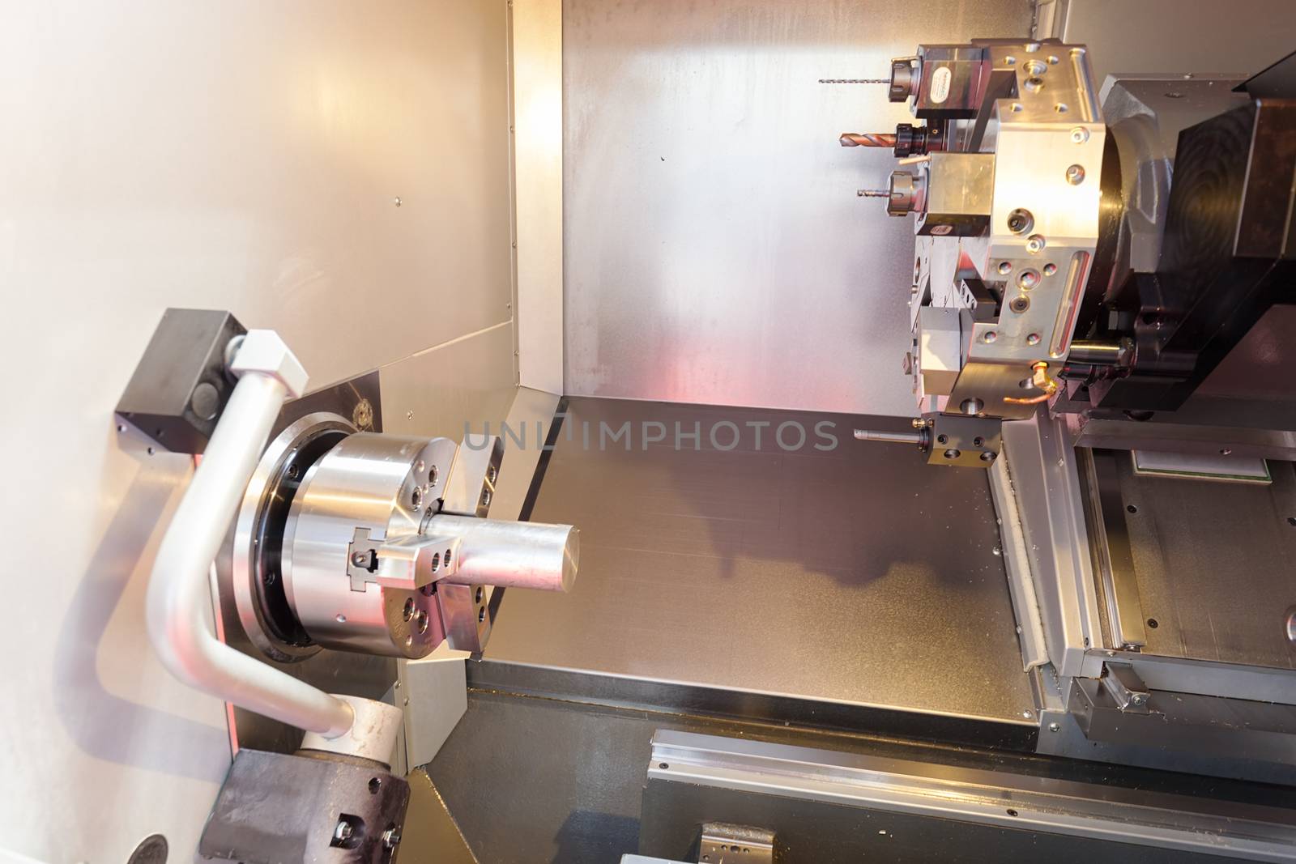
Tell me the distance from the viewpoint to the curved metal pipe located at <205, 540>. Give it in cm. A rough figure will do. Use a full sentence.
The distance between the lens and the curved metal pipe located at <205, 540> is 68 cm.
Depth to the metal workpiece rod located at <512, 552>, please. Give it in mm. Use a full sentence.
Relative to the camera, the metal workpiece rod located at <512, 552> sits at a depth of 838 mm.
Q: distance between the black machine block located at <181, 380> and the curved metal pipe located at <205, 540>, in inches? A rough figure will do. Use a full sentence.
distance from the black machine block located at <181, 380> to the curved metal pipe located at <205, 540> is roughly 6 in
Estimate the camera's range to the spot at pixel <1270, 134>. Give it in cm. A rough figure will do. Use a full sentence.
The estimated depth of the spot at pixel <1270, 134> from the camera is 97 cm.
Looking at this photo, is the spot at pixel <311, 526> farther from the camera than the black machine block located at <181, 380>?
yes
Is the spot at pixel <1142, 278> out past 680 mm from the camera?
yes
